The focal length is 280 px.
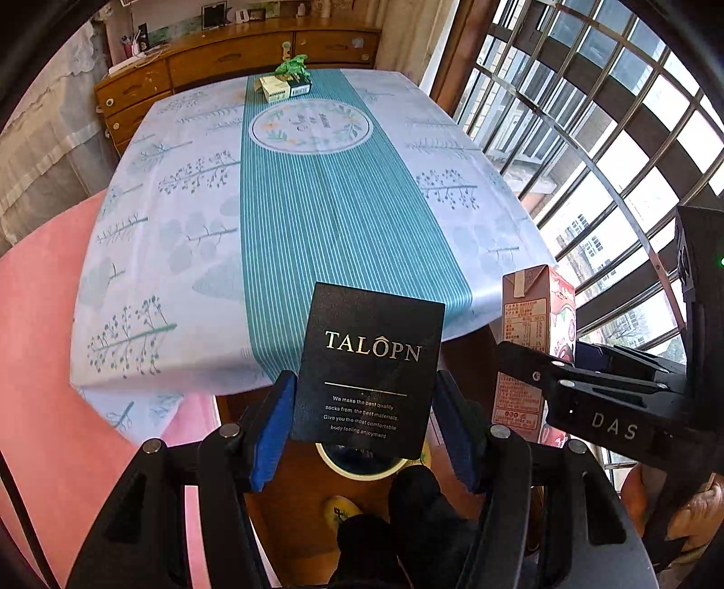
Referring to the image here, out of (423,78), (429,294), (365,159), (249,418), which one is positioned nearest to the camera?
(249,418)

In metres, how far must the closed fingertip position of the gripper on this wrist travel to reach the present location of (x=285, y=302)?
0.15

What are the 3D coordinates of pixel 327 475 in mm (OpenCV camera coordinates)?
(-105, 525, 751)

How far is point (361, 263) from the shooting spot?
0.926 ft

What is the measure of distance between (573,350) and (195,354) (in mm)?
302

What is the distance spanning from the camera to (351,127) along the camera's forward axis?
1.278 feet

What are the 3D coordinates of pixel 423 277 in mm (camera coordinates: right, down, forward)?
(65, -30, 287)

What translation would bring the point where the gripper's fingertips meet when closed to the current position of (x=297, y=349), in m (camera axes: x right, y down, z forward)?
(-0.057, 0.004, 0.115)

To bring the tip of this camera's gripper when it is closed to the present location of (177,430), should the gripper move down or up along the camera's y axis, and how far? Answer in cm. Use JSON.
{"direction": "down", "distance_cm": 15.3}

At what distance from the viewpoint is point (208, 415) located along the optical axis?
1.409 feet

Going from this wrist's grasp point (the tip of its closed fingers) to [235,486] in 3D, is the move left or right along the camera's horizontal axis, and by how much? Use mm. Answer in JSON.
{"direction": "left", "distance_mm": 32}

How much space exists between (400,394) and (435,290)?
7.35 inches

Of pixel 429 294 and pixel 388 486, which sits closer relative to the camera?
pixel 429 294

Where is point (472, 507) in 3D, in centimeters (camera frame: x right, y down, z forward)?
(40.3, 73.1, 76.0)

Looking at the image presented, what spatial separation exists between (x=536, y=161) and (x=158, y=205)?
205.2 cm

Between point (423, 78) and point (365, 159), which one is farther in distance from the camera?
point (423, 78)

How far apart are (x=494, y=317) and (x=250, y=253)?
351 millimetres

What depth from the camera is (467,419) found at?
0.08 m

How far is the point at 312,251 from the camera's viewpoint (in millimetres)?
280

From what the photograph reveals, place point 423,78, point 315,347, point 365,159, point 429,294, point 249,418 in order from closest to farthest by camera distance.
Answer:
point 249,418
point 315,347
point 429,294
point 365,159
point 423,78

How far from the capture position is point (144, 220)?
26.5cm

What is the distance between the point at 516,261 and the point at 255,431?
35.5 centimetres

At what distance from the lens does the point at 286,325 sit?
9.59 inches

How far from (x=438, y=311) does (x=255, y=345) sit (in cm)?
17.1

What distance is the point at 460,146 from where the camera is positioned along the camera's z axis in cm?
41.9

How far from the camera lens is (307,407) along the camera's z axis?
112 millimetres

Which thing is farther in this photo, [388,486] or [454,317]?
[388,486]
